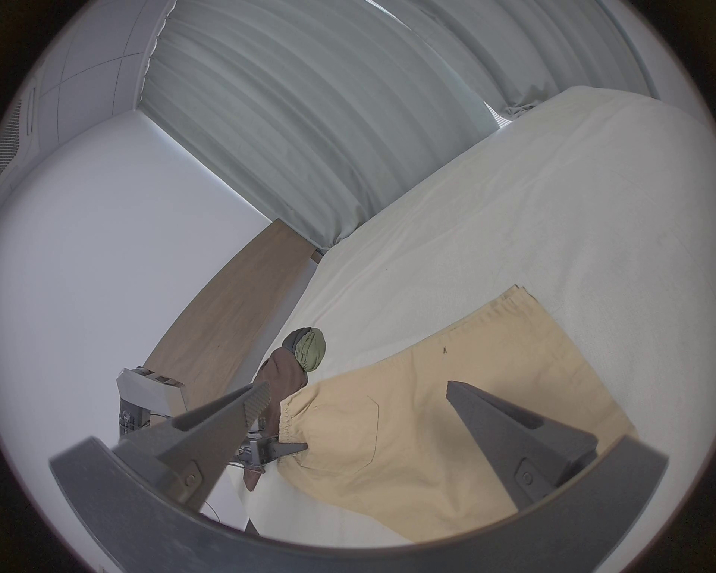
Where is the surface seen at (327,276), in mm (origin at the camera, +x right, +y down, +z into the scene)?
(-161, -54, 1019)

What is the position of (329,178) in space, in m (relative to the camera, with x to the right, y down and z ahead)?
(-0.175, -0.674, 1.103)

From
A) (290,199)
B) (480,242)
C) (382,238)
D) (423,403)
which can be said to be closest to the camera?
(423,403)

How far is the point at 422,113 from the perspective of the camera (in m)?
0.733

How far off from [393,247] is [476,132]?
805mm

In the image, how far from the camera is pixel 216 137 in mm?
960

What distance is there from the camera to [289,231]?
1.408 m

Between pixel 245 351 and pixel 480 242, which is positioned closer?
pixel 480 242

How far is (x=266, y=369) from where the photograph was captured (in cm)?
58.1

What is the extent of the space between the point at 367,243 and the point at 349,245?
0.863 ft

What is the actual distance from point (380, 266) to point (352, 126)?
0.844 m

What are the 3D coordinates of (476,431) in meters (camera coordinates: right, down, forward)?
(0.052, 0.063, 0.064)

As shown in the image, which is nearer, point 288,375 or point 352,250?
point 288,375

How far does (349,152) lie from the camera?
3.198 feet

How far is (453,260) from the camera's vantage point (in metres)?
0.369

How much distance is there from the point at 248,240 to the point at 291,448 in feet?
4.341

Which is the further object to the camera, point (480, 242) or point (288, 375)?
point (288, 375)

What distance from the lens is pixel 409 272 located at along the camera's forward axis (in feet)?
1.523

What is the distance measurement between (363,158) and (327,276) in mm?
708

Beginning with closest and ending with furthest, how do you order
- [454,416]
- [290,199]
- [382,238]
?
[454,416]
[382,238]
[290,199]

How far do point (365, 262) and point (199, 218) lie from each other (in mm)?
1194

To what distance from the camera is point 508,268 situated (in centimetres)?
25.2

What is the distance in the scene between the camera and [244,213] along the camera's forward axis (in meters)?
1.293
